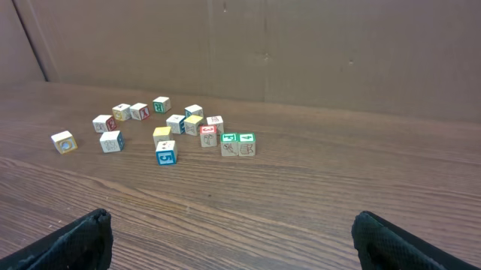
Could you tell me whether the pale picture cube at pixel 166,152 would fit into a gap 6 centimeters wide?
Answer:
Yes
How far is the pale picture cube at pixel 166,152 from the whitish cube at pixel 174,122?
Answer:
10.3 centimeters
Tell which is farther away: the whitish cube at pixel 174,122 or the pale picture cube at pixel 166,152.
Answer:
The whitish cube
